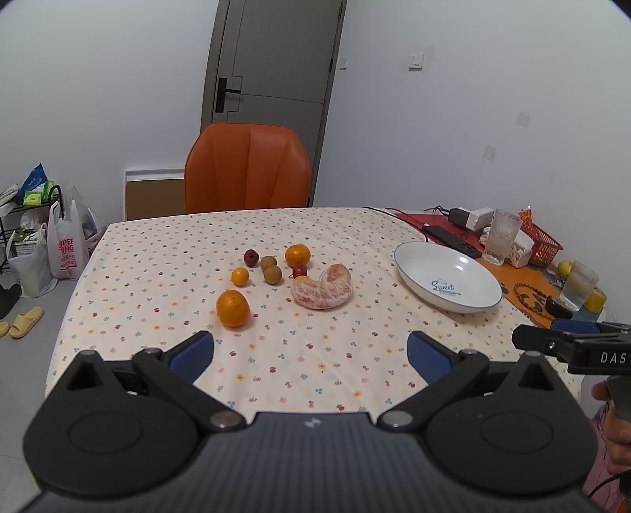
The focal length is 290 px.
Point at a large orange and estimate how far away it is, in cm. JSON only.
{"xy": [233, 309], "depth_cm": 32.1}
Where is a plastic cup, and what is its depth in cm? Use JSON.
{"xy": [504, 227], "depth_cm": 58.0}
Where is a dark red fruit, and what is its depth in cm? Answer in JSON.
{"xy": [251, 257], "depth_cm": 45.8}
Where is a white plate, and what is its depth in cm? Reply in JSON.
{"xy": [450, 280], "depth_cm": 50.7}
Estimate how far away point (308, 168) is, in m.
1.09
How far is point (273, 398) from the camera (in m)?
0.26
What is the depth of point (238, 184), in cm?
110.9
